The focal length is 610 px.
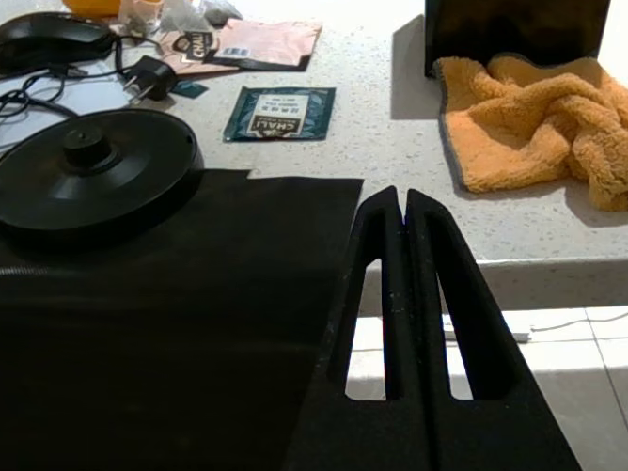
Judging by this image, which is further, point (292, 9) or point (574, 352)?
point (574, 352)

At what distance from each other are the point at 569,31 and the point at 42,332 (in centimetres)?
40.0

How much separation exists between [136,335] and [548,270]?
0.734 feet

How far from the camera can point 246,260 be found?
0.334 meters

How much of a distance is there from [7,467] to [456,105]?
39.7cm

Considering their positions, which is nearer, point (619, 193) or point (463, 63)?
point (619, 193)

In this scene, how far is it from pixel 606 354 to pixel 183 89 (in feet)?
3.720

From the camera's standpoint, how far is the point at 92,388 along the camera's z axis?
14.23 inches

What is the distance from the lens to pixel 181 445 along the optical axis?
14.56 inches

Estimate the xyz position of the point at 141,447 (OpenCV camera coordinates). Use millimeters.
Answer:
(-105, 130, 378)

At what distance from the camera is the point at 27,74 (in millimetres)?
536

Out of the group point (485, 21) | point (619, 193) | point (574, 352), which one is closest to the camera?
point (619, 193)

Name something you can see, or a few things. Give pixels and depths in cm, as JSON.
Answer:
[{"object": "black mat", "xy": [142, 310], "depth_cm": 32.8}]

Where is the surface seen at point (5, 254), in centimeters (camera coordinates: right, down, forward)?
(-17.5, 1.1, 35.8)

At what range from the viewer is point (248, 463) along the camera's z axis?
0.367 m

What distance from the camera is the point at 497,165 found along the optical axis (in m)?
0.366

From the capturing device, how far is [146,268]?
33.6cm

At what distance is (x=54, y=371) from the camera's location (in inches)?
14.17
